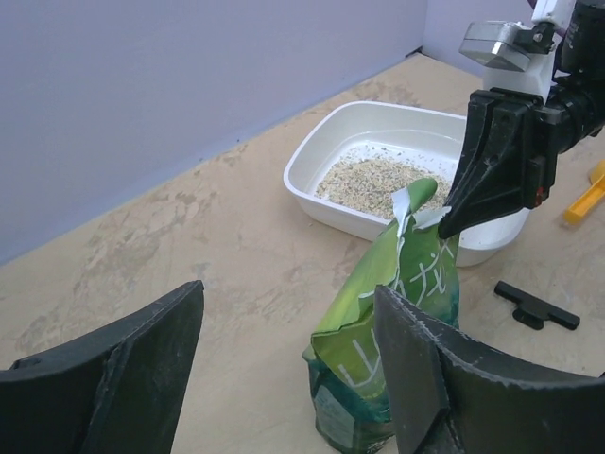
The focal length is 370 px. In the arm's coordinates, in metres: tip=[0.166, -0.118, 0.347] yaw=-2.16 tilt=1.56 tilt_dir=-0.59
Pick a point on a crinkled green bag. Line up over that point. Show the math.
Crinkled green bag: pixel (408, 259)
Going straight down, the gripper lands at: (340, 439)
Gap right in the image ~ 0.073 m
Gap up in the image ~ 0.096 m
Image right, in the arm's axes = (cos(yaw), sin(yaw)) = (cos(-2.16), sin(-2.16)) = (-0.556, -0.831)
Image up, in the arm's axes = (-sin(yaw), cos(yaw)) = (0.831, -0.556)
Move = gap right * image right + gap up * image up = 0.073 * (-0.556, -0.831) + 0.096 * (0.831, -0.556) = (0.039, -0.114) m
Target = tip + move = (0.166, -0.118) + (0.039, -0.114) = (0.205, -0.232) m
Distance to move = sqrt(0.039**2 + (-0.114)**2) = 0.120 m
Lined up before the move (within 0.02 m)? 0.120 >= 0.02, so no
